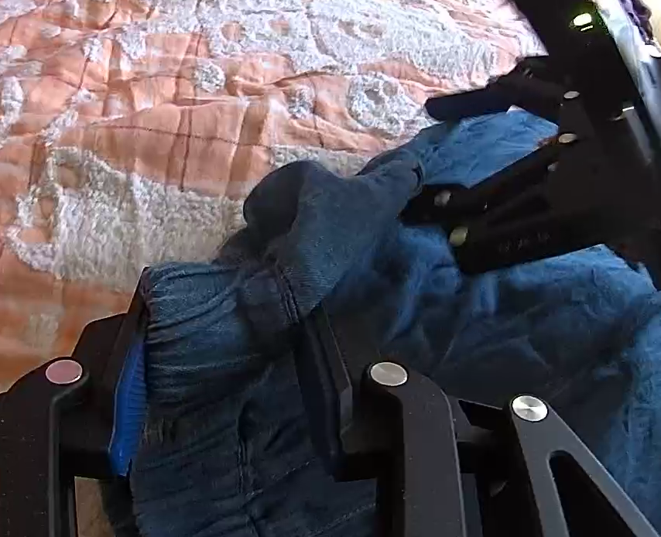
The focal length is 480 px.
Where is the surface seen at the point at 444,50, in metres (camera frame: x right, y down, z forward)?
(0.114, -0.193, 0.402)

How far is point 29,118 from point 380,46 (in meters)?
0.300

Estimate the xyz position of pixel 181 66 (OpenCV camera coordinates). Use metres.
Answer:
(-0.096, -0.132, 0.281)

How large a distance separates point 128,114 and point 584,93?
225 mm

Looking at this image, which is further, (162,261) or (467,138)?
(467,138)

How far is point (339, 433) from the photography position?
7.3 centimetres

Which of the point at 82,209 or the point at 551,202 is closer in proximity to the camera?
the point at 551,202

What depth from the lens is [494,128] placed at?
0.244m

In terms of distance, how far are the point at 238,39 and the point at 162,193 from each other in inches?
6.99

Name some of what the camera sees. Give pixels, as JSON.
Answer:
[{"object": "blue denim pants", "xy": [518, 342]}]

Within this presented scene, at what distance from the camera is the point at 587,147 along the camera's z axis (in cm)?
15.9

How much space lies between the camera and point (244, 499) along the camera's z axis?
14.4cm

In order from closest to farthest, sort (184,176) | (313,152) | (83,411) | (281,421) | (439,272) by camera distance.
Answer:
(83,411) → (281,421) → (439,272) → (184,176) → (313,152)

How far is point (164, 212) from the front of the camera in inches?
8.45

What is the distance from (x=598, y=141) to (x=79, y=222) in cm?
22.2

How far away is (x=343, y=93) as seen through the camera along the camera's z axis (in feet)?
0.996

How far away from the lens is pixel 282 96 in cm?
27.7

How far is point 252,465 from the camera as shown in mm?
149
